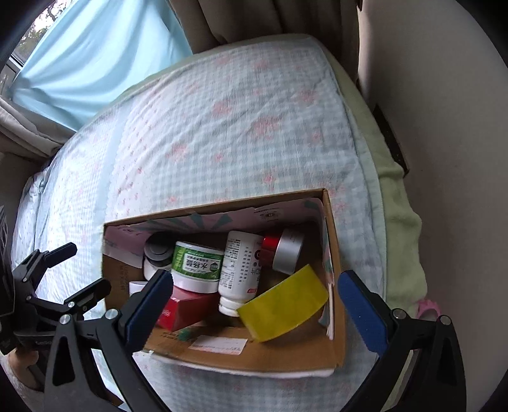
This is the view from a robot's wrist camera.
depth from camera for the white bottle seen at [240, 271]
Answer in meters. Its depth is about 0.217 meters.
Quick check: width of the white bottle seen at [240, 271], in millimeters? Best guess: 46 millimeters.
